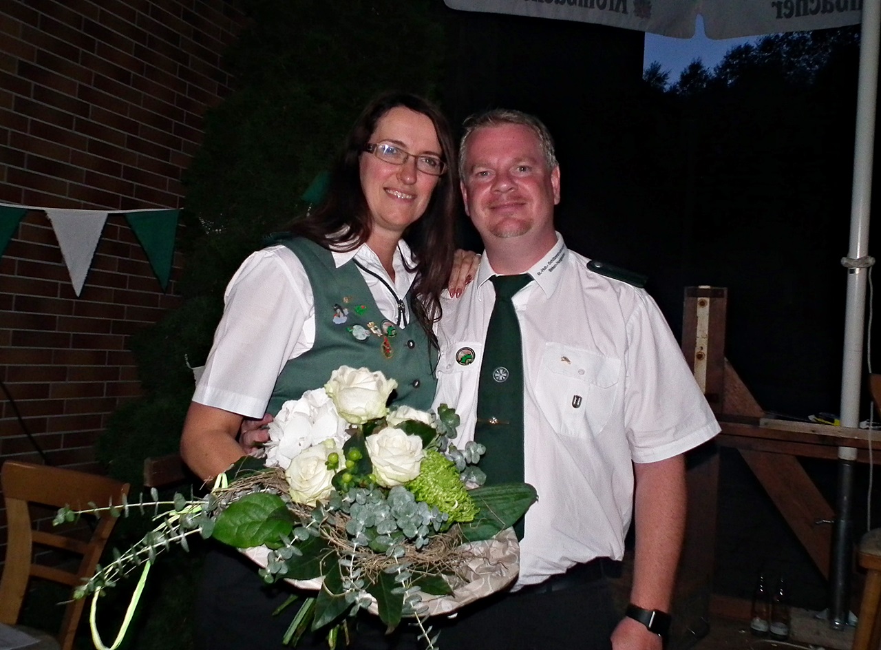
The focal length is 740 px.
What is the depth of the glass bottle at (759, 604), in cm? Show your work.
Edges: (762, 573), (759, 636)
True span ≈ 29.2 cm
Span in pixels = √((762 − 759)² + (636 − 573)²) = 63 px
Distance from the camera = focal length × true span / span in pixels = 740 × 29.2 / 63 = 343.0 cm
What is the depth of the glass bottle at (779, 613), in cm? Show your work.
Edges: (780, 577), (780, 640)
True span ≈ 28.6 cm
Span in pixels = 640 − 577 = 63 px
Distance from the camera = focal length × true span / span in pixels = 740 × 28.6 / 63 = 335.9 cm
